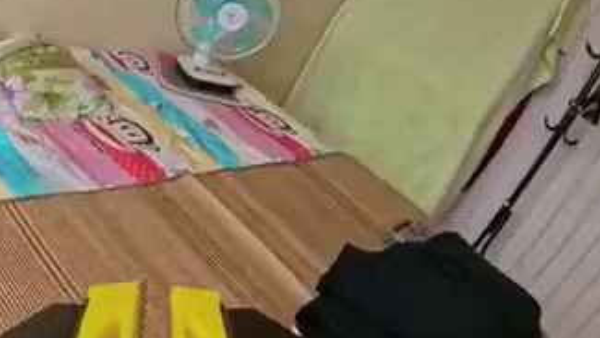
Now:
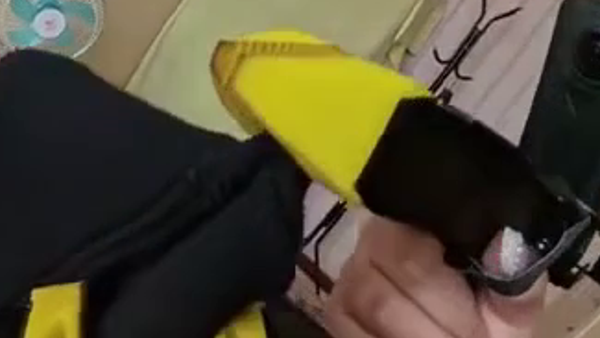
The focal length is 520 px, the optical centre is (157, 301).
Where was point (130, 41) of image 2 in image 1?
[299, 39]
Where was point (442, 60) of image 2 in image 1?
[595, 54]
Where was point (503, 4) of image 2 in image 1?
out of view
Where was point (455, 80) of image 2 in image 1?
out of view
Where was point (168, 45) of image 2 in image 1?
[332, 46]
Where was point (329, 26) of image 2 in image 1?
[485, 24]
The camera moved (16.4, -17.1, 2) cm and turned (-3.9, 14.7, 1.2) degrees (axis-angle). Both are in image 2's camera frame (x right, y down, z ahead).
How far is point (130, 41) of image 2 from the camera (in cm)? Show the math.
Same point in image 1: (299, 39)
Lens distortion: too large to triangulate
Depth ≈ 223.2 cm
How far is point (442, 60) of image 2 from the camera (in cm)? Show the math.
Same point in image 1: (595, 54)
Lens distortion: too large to triangulate
Depth ≈ 206.7 cm
